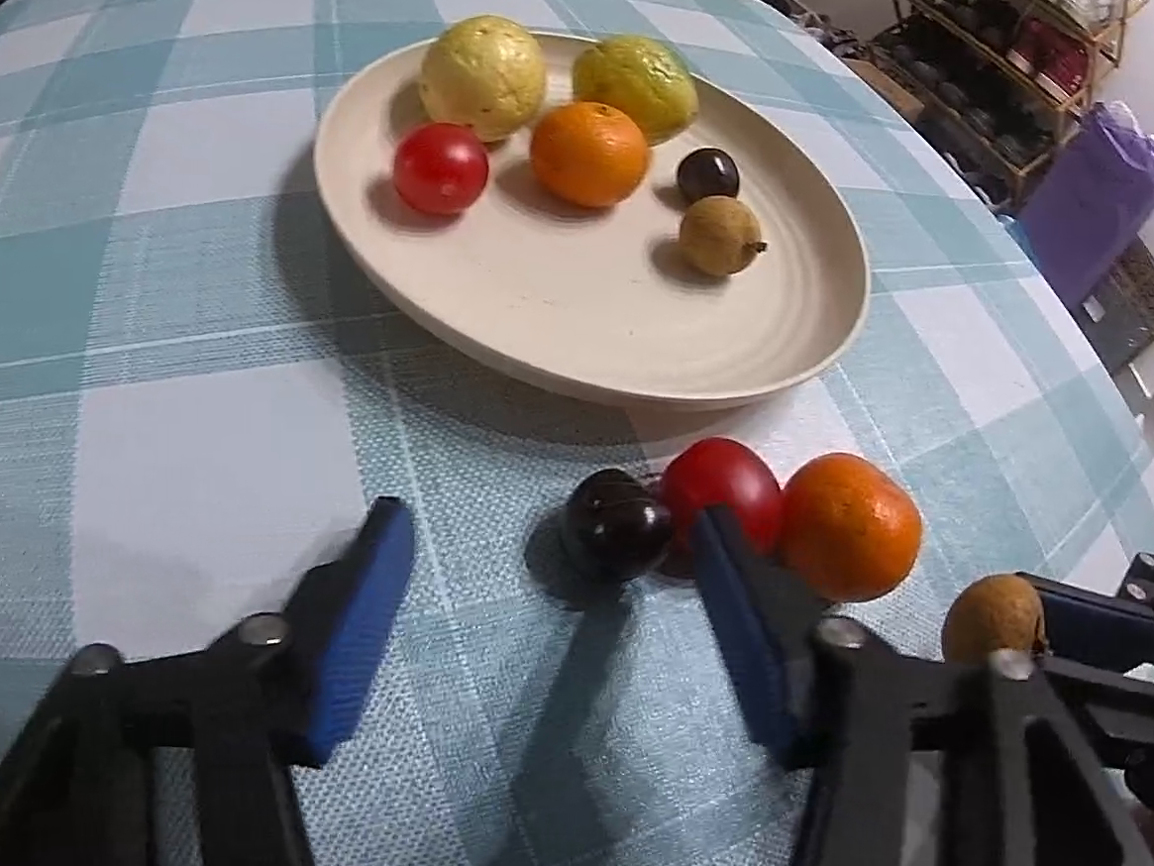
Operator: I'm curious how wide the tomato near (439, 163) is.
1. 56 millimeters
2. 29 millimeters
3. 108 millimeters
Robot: 2
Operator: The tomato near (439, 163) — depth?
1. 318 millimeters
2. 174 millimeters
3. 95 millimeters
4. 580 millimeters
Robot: 2
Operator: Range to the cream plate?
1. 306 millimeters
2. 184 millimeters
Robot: 2
